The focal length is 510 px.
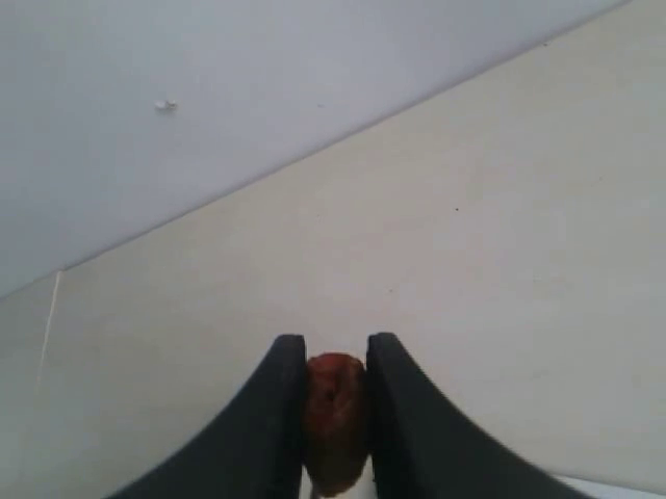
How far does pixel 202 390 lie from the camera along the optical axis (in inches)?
18.74

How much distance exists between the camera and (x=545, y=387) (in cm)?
27.2

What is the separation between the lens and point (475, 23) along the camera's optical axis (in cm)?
31.9

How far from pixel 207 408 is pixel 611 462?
1.092 feet

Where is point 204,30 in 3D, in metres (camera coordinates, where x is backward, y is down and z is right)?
(-0.330, -0.127, -0.081)

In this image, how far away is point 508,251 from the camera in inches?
12.09

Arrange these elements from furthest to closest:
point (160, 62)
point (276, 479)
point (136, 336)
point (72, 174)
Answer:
point (136, 336)
point (72, 174)
point (160, 62)
point (276, 479)

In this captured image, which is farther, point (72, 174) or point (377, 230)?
point (72, 174)

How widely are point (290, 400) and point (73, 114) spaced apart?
15.99 inches

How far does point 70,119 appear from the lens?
1.396 feet

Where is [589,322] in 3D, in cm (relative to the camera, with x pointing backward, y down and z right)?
(-26.6, 4.8, 13.2)

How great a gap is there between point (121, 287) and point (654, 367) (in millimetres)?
582

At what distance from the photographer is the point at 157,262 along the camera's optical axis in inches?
23.69

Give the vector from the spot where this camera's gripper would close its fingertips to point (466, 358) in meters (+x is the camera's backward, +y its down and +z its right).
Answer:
(-0.187, 0.043, 0.079)

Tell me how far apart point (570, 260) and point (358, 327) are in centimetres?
15.3

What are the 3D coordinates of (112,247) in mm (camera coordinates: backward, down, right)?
(-698, 25, -296)

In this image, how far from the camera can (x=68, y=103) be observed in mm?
406

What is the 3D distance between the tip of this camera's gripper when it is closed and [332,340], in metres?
0.27

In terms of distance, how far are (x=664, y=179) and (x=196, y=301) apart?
417mm

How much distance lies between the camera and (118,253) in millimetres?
682

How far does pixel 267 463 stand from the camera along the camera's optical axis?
0.07m

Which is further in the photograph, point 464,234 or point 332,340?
point 332,340

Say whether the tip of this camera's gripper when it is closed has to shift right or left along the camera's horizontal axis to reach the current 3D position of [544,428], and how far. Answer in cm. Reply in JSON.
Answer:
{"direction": "right", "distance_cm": 10.8}

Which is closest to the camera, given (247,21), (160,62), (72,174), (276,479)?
(276,479)

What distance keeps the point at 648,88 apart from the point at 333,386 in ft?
0.86

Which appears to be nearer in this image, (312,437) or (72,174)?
(312,437)

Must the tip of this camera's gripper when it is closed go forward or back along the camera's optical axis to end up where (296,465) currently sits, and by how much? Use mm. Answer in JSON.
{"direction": "back", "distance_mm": 22}
